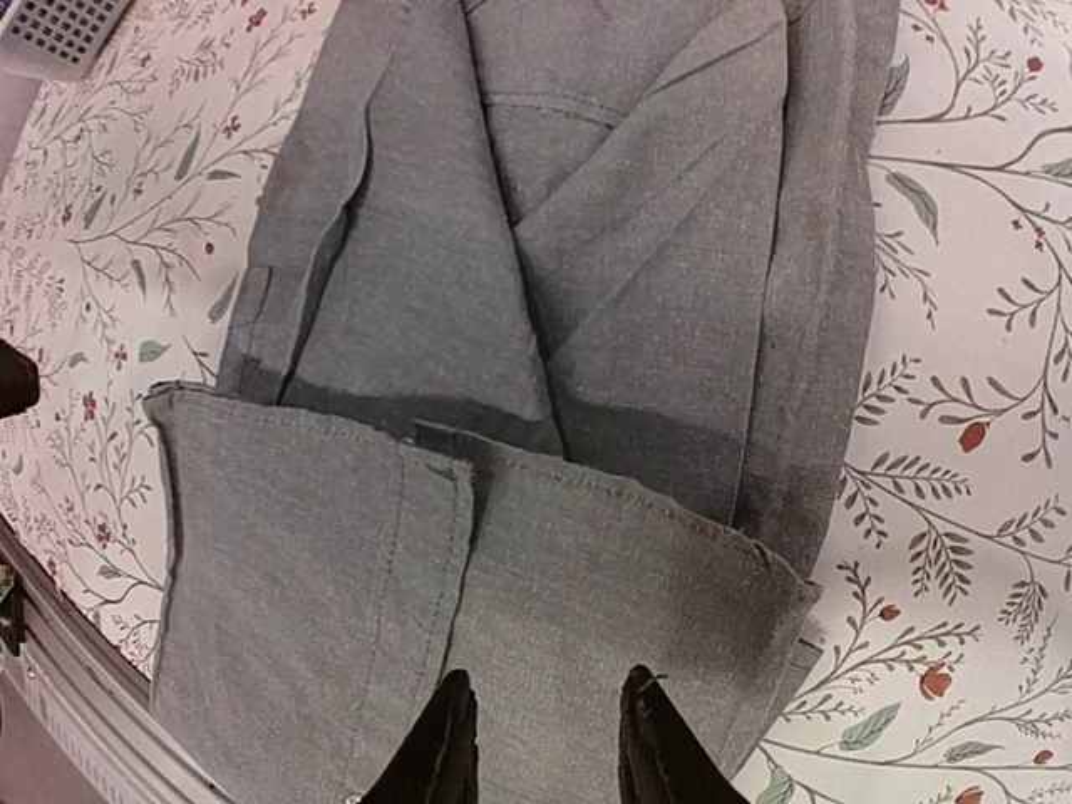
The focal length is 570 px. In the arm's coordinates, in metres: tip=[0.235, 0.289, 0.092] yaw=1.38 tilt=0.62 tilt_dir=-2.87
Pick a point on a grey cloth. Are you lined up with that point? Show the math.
Grey cloth: pixel (332, 565)
Where the gripper would land if lowered vertically: (602, 620)
Offset right in the picture: about -0.088 m
Offset up in the picture: about 0.009 m
Picture right, in the arm's axes = (cos(yaw), sin(yaw)) = (cos(1.38), sin(1.38)) = (0.190, 0.982)
Picture up, in the arm's axes = (-sin(yaw), cos(yaw)) = (-0.982, 0.190)
Move = offset right * picture right + offset up * picture up = -0.088 * (0.190, 0.982) + 0.009 * (-0.982, 0.190) = (-0.026, -0.085) m
Goal = tip + move = (0.235, 0.289) + (-0.026, -0.085) = (0.209, 0.204) m
Length of the move = sqrt((-0.026)^2 + (-0.085)^2) = 0.089 m
Lined up (within 0.02 m)? 0.089 >= 0.02, so no
